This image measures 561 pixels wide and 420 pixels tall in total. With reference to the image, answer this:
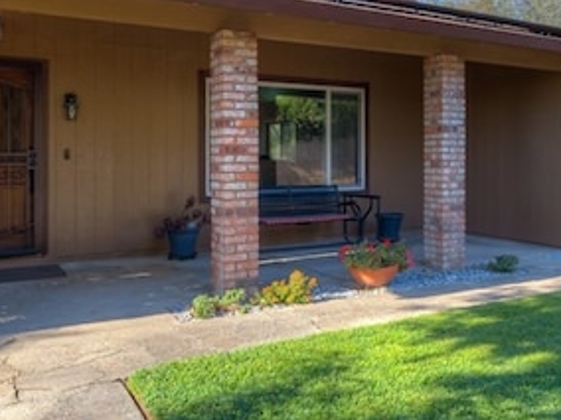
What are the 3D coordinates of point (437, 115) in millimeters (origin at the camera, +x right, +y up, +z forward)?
(1651, 1000, 6036)

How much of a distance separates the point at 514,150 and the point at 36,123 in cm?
613

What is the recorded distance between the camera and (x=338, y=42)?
5.52m

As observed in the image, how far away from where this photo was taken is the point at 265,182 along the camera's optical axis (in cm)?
788

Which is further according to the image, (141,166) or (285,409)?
(141,166)

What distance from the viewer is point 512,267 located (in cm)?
608

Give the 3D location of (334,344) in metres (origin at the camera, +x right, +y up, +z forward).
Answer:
(0.37, -0.87, 3.93)

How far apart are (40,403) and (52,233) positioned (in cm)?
388

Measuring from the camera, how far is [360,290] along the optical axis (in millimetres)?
5509

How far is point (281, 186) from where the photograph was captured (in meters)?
7.95

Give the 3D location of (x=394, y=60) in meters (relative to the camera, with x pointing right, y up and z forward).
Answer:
(1.71, 2.25, 8.60)

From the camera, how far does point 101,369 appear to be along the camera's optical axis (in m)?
3.66

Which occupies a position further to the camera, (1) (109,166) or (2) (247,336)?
(1) (109,166)

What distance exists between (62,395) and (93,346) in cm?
78

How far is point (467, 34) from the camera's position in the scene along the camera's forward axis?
5579 millimetres

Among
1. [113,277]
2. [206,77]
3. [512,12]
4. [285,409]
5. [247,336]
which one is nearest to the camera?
[285,409]

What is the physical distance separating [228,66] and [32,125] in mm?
2898

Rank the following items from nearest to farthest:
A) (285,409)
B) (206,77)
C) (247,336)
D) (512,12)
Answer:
(285,409)
(247,336)
(206,77)
(512,12)

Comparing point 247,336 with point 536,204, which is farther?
point 536,204

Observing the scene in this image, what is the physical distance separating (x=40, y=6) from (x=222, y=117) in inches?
61.1

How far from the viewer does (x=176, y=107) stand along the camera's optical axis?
7.30 meters

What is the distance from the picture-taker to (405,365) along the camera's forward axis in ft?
11.3

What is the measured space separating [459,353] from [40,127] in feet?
16.9
